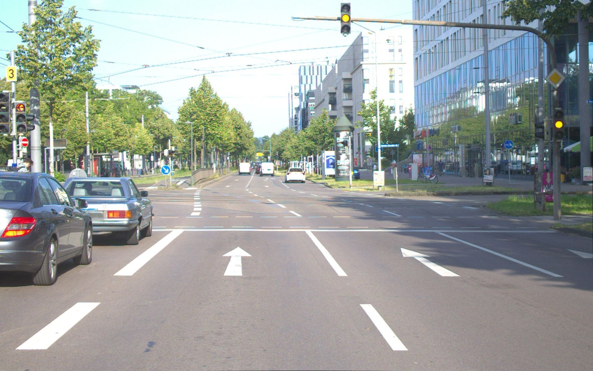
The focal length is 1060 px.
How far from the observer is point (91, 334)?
9.52m

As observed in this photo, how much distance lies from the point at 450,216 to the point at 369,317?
66.1 ft

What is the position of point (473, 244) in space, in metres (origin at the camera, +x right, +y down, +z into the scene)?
(3.58, 1.23, 21.12)

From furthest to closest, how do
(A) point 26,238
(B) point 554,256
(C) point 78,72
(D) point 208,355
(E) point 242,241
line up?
(C) point 78,72 → (E) point 242,241 → (B) point 554,256 → (A) point 26,238 → (D) point 208,355

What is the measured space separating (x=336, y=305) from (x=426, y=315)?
110 cm

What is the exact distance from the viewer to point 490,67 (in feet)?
214

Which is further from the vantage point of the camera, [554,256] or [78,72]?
[78,72]

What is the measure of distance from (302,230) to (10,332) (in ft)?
50.9

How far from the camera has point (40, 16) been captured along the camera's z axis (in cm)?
3350

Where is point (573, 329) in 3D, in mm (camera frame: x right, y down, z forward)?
(2659, 1401, 10105)

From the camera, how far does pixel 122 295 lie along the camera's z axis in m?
12.5

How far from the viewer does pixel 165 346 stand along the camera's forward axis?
8.92 metres

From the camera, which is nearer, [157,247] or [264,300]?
[264,300]

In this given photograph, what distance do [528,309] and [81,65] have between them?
71.4ft

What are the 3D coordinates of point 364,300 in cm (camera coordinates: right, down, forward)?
(80, 135, 1218)

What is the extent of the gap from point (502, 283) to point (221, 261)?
4797 millimetres

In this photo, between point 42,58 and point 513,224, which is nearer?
point 513,224

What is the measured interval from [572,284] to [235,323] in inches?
219

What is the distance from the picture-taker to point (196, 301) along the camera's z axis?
12018 millimetres

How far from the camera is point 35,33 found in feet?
102

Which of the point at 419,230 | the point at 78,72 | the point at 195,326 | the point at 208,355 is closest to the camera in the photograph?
the point at 208,355

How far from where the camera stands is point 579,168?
2620 inches

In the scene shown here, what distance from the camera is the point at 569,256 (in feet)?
60.6
